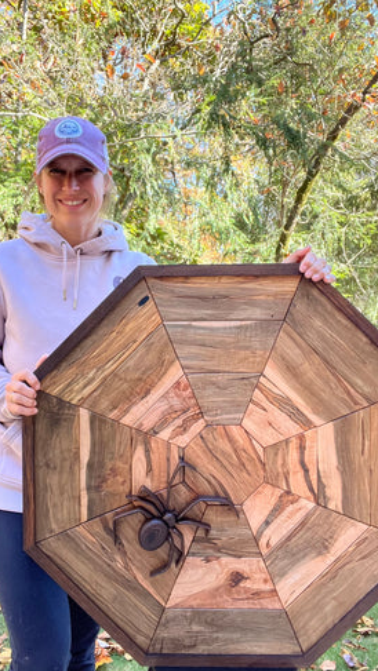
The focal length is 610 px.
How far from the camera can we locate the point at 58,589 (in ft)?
5.63

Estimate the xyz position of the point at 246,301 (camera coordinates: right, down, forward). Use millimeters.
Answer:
(121, -73, 1276)

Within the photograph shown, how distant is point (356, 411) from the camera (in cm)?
128

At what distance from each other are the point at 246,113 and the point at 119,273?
5359 millimetres

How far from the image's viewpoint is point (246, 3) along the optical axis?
6.69 m

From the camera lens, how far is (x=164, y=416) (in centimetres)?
131

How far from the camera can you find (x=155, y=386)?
1.30 metres

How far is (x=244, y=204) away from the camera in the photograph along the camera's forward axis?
7.28 m

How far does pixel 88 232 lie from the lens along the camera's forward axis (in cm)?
196

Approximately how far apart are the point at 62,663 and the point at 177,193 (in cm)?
585

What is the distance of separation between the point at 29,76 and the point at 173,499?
19.9 ft

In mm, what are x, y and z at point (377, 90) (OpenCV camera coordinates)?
(2213, -2885, 6960)

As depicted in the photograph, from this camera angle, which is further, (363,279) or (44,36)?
(363,279)

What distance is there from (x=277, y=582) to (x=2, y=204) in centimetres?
574

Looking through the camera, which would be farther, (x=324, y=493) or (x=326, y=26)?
(x=326, y=26)

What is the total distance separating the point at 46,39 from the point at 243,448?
6.92 metres

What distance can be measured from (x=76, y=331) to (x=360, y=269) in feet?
28.8

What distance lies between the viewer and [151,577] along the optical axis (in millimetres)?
1326

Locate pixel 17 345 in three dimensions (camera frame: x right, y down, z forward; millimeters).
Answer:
(-501, 27, 1781)

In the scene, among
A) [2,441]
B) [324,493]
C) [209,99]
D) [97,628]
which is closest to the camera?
[324,493]

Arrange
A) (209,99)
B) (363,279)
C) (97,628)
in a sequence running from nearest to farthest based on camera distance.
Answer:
(97,628) → (209,99) → (363,279)

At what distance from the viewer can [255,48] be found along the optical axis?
6.87 meters

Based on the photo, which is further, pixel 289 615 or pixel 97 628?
pixel 97 628
